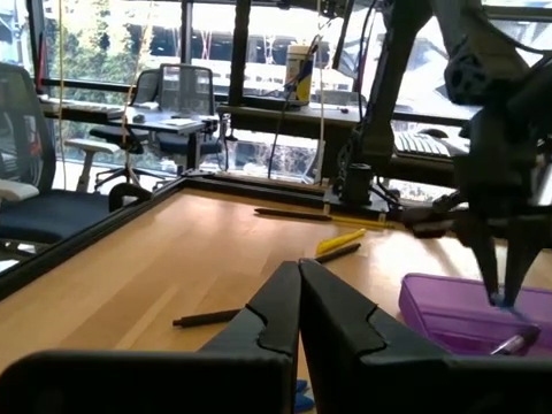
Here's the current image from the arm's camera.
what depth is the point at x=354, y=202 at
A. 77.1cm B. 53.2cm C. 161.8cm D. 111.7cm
A. 77.1cm
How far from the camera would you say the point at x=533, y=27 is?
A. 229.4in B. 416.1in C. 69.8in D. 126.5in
D. 126.5in
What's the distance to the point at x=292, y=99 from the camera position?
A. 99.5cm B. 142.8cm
B. 142.8cm
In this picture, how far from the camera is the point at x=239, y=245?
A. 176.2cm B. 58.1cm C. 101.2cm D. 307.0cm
B. 58.1cm
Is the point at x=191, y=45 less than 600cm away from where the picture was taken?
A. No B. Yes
B. Yes
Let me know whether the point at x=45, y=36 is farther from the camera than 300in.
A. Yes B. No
B. No
